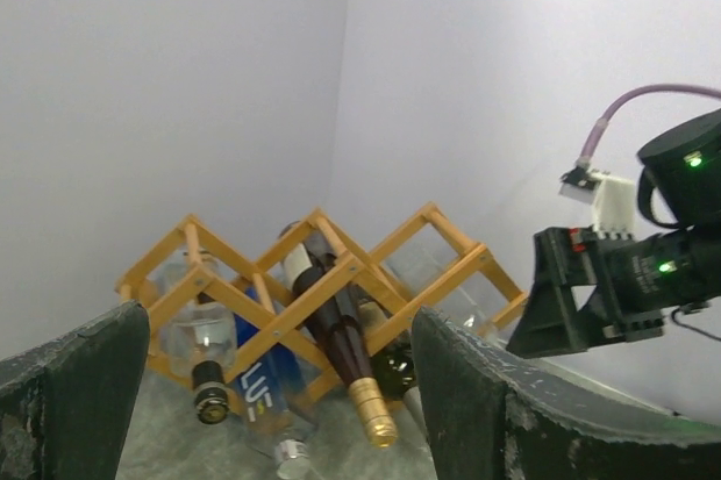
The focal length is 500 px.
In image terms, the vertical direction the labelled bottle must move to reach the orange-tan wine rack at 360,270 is up.
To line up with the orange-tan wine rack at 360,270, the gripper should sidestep right.
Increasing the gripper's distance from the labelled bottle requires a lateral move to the right.
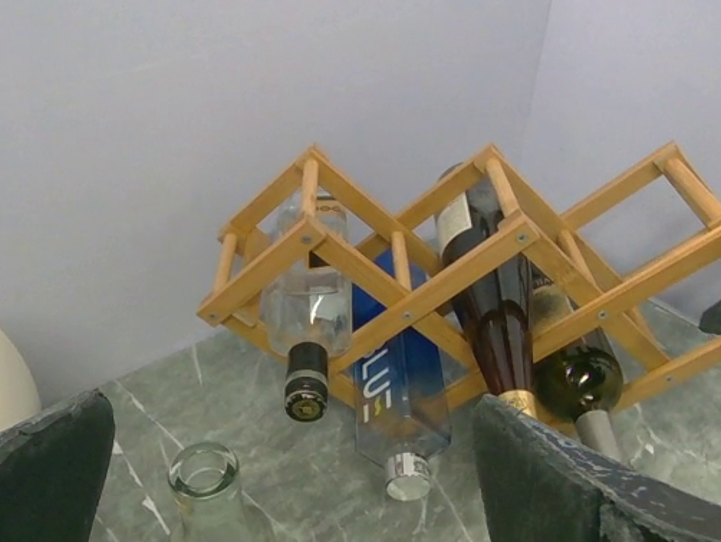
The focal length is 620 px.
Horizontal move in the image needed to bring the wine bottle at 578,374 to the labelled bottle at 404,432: left.
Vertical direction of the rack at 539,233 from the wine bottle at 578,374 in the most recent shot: up
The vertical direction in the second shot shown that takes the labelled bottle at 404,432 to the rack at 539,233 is up.
